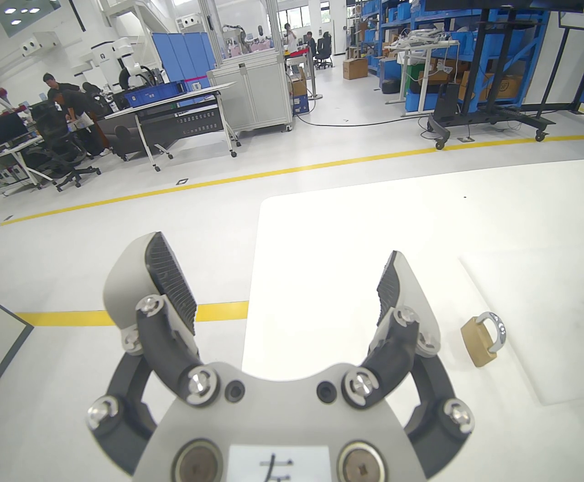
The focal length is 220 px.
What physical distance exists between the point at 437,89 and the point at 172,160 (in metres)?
3.50

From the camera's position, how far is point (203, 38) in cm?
592.2

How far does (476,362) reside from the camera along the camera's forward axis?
0.23 meters

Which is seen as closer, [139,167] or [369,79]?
[139,167]

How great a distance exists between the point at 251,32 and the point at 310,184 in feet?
7.54

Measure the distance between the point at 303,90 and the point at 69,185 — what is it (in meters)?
3.91

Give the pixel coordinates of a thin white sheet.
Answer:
[524, 319]

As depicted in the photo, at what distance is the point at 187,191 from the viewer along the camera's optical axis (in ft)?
7.29

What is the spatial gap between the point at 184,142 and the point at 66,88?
2120 millimetres

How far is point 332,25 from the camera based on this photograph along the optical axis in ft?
18.38

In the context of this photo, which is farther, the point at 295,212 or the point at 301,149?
the point at 301,149

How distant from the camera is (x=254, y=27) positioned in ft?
8.37

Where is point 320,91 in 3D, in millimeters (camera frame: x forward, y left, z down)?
(4401, -739, -3111)

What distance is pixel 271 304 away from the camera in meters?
0.32

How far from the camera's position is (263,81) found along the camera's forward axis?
105.43 inches

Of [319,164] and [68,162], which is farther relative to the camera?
[68,162]

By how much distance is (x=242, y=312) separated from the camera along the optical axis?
1142 mm

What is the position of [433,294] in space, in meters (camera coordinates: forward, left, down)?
(0.293, -0.206, 0.072)
